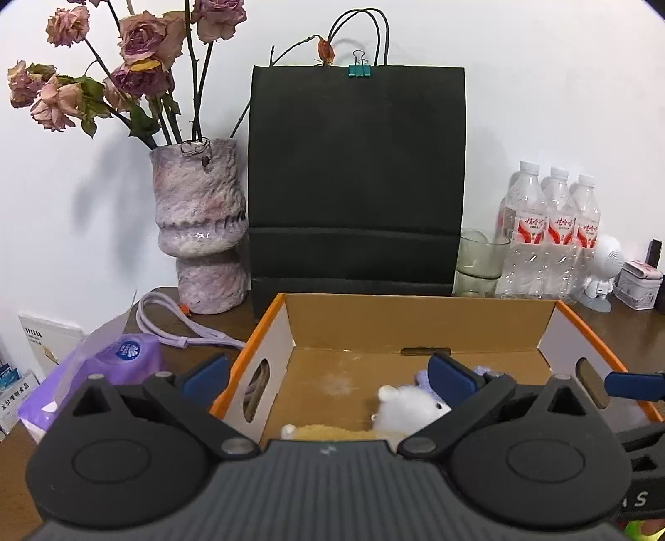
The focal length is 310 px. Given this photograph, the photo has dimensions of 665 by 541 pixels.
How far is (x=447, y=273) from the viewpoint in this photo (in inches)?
14.47

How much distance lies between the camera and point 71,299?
603mm

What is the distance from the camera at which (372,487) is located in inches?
1.84

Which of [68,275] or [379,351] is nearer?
[379,351]

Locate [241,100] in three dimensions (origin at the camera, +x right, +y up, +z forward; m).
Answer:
(-0.138, 0.280, 0.414)

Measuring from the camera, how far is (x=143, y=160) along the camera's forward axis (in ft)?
1.51

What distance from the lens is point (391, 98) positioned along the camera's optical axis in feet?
1.01

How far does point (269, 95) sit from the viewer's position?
12.38 inches

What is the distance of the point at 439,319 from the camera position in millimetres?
328

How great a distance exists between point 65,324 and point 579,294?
125.4cm

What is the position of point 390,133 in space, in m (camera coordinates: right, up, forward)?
(0.070, 0.166, 0.322)

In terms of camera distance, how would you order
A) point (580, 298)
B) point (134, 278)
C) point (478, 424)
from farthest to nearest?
point (134, 278), point (580, 298), point (478, 424)

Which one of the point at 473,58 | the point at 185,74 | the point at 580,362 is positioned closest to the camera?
the point at 580,362

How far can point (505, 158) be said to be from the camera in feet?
1.35

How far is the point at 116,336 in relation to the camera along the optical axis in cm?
22.6

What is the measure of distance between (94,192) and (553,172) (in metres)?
0.85

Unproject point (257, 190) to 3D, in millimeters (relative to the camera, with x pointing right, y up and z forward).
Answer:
(-86, 106, 353)

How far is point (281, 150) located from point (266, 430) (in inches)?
11.66

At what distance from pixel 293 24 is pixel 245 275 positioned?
0.41 meters

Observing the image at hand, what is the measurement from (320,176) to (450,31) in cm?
33.0

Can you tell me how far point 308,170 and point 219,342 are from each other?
0.23m

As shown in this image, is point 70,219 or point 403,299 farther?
point 70,219

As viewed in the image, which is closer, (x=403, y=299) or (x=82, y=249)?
(x=403, y=299)
